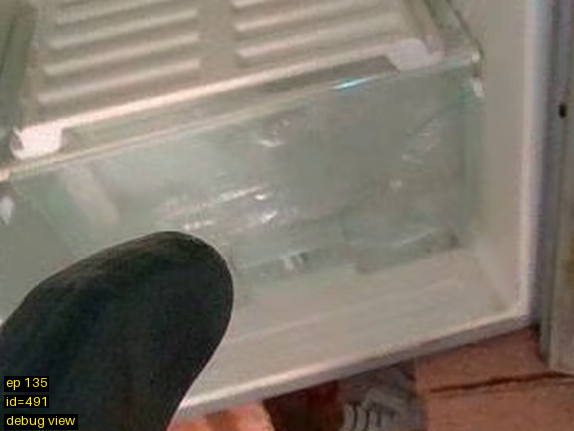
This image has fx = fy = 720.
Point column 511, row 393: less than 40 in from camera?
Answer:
yep
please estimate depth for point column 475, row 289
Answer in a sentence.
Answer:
Along the camera's viewing axis, point column 475, row 289 is 24.9 in out.
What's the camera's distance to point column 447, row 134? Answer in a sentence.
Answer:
The range from the camera to point column 447, row 134 is 22.6 in.
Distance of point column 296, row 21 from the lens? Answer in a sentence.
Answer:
The camera is separated from point column 296, row 21 by 21.2 in.
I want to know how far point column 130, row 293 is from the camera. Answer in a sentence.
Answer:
The picture puts point column 130, row 293 at a depth of 3.1 in.
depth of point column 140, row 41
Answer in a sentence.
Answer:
Measured from the camera, point column 140, row 41 is 22.4 in away.
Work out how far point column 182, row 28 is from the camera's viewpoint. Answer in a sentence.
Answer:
From the lens, point column 182, row 28 is about 22.3 in away.
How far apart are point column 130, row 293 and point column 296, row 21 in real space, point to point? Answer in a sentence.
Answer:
The distance of point column 130, row 293 from point column 296, row 21 is about 19.1 in.
